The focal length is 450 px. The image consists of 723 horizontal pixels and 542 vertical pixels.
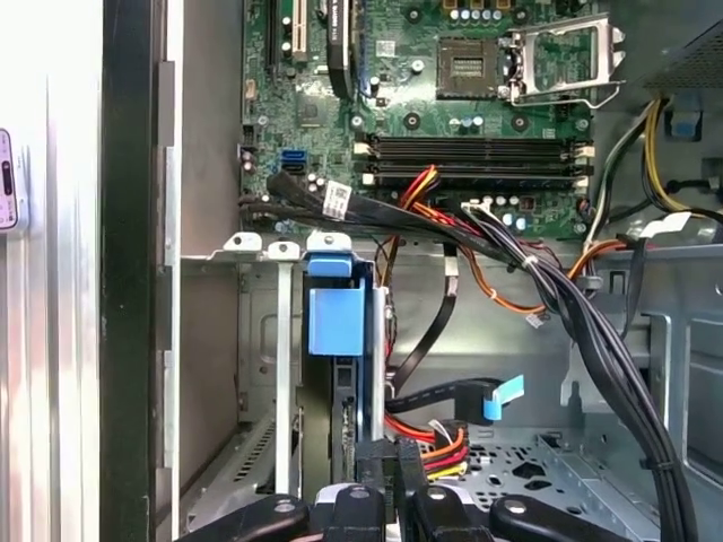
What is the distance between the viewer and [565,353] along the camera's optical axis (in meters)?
0.332

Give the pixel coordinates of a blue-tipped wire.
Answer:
[491, 409]

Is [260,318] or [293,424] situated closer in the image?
[293,424]

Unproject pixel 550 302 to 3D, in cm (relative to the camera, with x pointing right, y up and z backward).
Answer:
(10.7, -1.5, -24.9)

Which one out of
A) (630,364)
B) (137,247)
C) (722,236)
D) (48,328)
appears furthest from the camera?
(48,328)

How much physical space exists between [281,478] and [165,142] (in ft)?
0.454

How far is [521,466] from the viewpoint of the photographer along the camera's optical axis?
288mm

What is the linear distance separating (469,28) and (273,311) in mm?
245

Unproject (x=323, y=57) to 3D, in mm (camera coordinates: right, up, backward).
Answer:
(-25, 155, -315)

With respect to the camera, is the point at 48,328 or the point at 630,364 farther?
the point at 48,328

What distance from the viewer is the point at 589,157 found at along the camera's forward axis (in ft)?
0.997

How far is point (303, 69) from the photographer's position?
12.41 inches

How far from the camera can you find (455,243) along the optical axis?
0.856 ft

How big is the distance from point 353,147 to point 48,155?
234 millimetres

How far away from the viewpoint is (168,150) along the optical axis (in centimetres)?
16.6

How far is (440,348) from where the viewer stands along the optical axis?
13.11 inches

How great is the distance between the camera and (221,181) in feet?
0.929

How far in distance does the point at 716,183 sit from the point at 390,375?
0.886 feet
